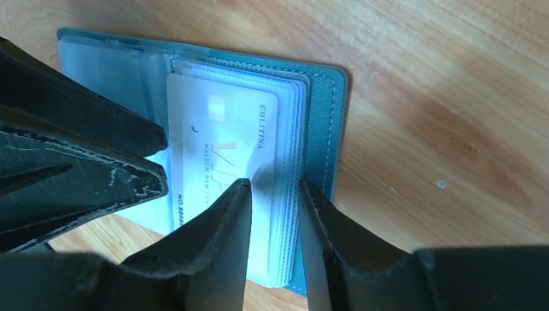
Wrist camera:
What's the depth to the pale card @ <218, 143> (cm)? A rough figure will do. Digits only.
16

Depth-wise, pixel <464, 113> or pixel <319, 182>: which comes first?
pixel <464, 113>

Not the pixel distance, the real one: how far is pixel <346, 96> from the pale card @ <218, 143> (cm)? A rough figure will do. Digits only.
6

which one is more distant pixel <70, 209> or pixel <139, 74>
pixel <139, 74>

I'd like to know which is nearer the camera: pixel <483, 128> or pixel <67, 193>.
pixel <483, 128>

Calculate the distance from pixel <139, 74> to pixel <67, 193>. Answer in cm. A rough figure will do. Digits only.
6

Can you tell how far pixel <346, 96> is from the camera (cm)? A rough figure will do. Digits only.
13

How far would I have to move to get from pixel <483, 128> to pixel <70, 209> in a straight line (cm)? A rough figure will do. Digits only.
14

